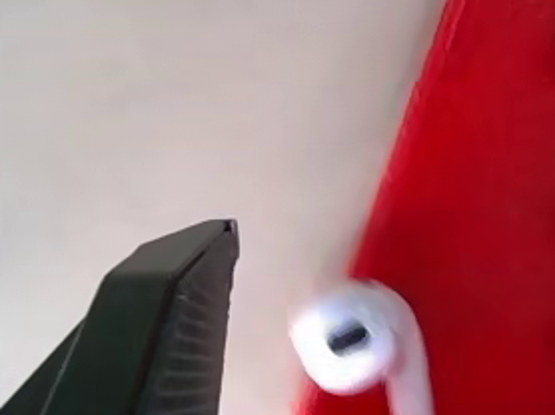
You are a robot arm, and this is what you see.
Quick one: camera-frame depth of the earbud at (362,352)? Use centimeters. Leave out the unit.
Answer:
13.8
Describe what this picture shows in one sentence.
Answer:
A blurry close-up shows a white object with a rounded end and a dark oval spot, lying at the edge of a red area beside a pale surface, with a dark gripper finger at the lower left.
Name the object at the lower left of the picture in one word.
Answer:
Gripper
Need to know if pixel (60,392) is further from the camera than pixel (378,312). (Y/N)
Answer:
N.
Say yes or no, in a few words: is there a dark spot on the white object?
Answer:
Yes, a dark oval spot.
